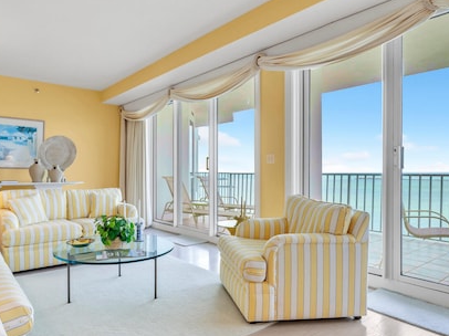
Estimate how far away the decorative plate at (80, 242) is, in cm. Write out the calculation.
Opposite edges: (67, 243), (94, 240)
Real size ≈ 24.5 cm
Size in pixels = √((94 − 67)² + (243 − 240)²) = 27 px
Focal length ≈ 330 px
Distance from the camera = focal length × real size ÷ size in pixels = 330 × 24.5 ÷ 27 = 299.4 cm
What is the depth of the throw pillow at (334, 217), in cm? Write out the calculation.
Opposite edges: (318, 219), (350, 219)
Real size ≈ 23.8 cm
Size in pixels = 350 − 318 = 32 px
Distance from the camera = focal length × real size ÷ size in pixels = 330 × 23.8 ÷ 32 = 245.4 cm
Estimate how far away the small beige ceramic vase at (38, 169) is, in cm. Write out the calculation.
Opposite edges: (37, 159), (37, 182)
Real size ≈ 35.9 cm
Size in pixels = 182 − 159 = 23 px
Distance from the camera = focal length × real size ÷ size in pixels = 330 × 35.9 ÷ 23 = 515.1 cm
